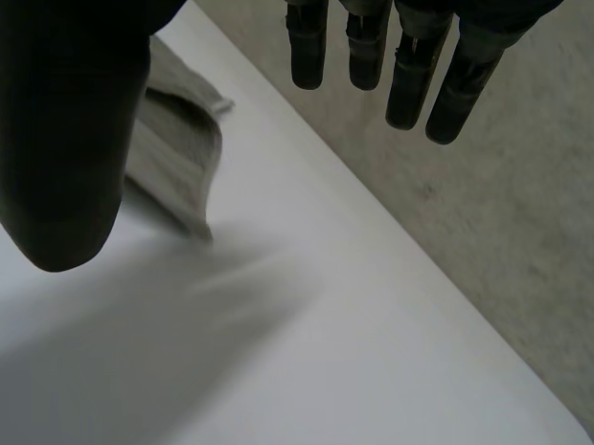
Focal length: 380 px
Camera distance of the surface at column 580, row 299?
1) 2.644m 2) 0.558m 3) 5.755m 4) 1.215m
2) 0.558m

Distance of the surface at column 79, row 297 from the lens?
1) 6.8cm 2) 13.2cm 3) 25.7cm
3) 25.7cm

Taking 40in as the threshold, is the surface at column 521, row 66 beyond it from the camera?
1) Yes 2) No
2) No

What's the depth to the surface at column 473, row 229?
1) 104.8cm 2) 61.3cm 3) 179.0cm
2) 61.3cm

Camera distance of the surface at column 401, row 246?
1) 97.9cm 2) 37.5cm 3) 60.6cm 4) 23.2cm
3) 60.6cm

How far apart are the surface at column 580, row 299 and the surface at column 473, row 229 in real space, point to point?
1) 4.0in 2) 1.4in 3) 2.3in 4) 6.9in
4) 6.9in

